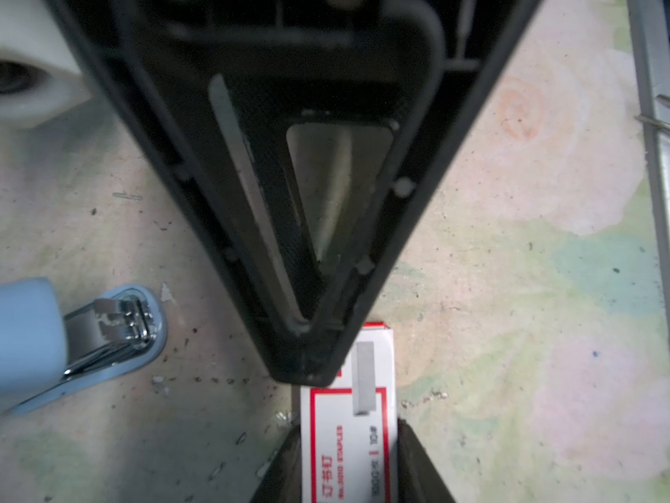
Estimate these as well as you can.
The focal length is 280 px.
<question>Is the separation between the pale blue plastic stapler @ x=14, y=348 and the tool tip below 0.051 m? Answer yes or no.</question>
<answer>no</answer>
